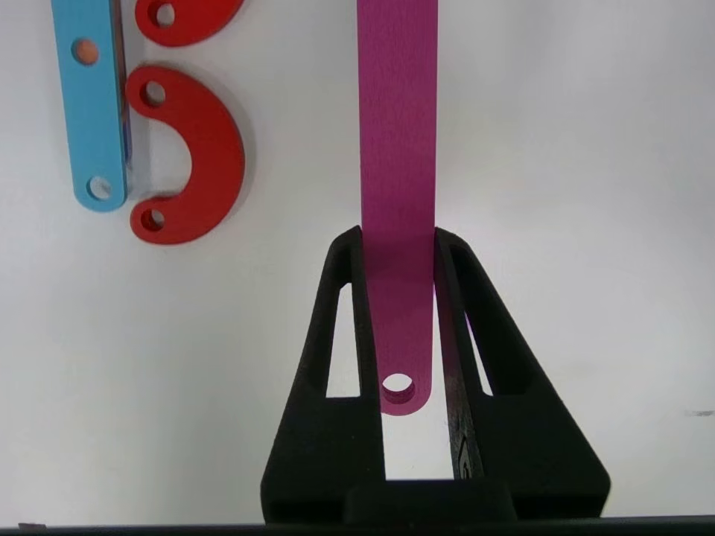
Question: Find the depth of the pink strip located at column 397, row 149. Round it.
Answer: ~11 cm

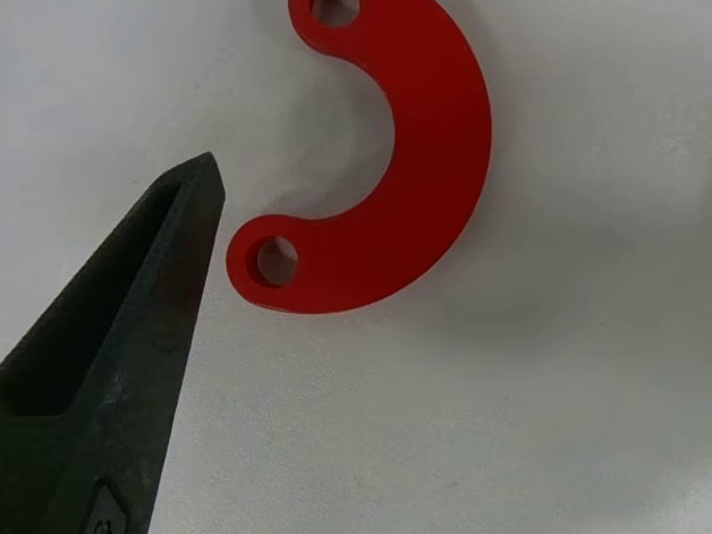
Question: Find the depth of the surface at column 298, row 426. Round it.
Answer: ~15 cm

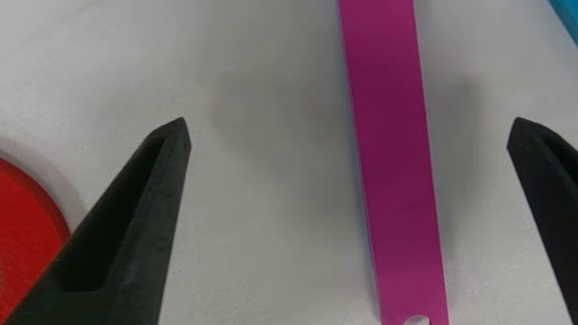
Question: Find the depth of the surface at column 456, row 94. Round it.
Answer: ~15 cm

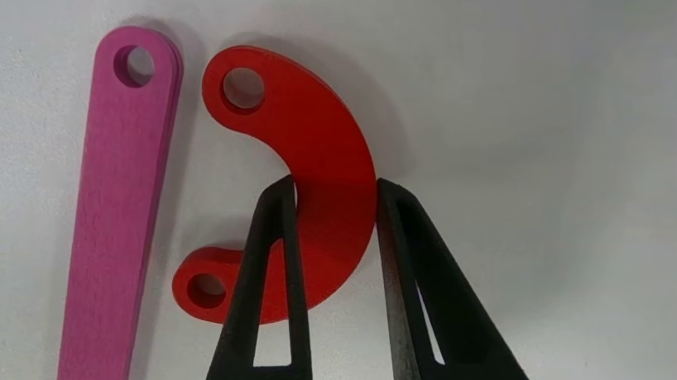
Question: Find the depth of the purple strip located at column 114, row 248. Round it.
Answer: ~13 cm

